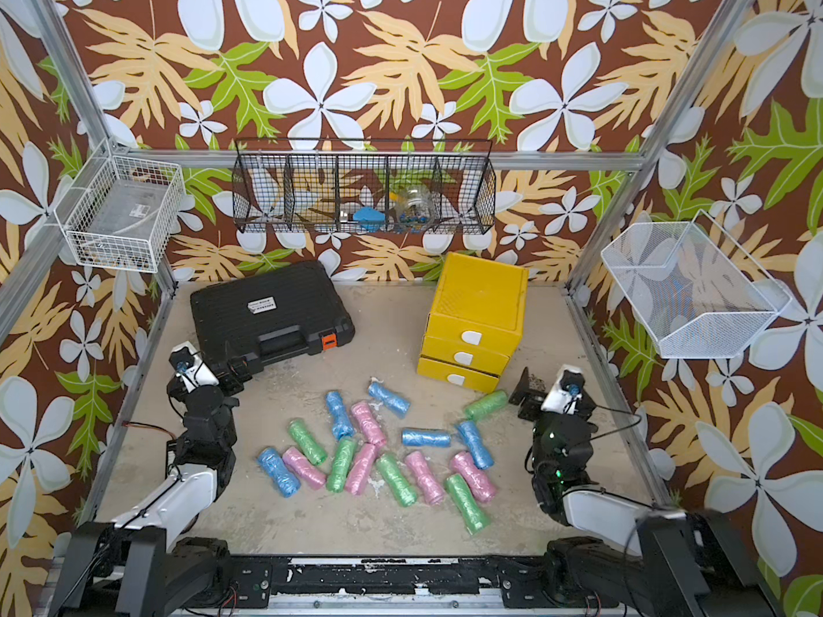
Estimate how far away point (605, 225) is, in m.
1.090
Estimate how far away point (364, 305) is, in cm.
119.9
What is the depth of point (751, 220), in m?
0.718
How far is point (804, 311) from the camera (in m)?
0.622
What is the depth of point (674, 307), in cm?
91.7
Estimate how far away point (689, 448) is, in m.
0.847
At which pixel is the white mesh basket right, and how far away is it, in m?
(695, 291), 0.830 m
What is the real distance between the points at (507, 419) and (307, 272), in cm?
64.1
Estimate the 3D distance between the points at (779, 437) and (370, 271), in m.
0.907
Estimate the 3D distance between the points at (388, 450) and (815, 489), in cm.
65.8
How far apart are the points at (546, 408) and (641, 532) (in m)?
0.313
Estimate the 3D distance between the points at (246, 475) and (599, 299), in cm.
102.4
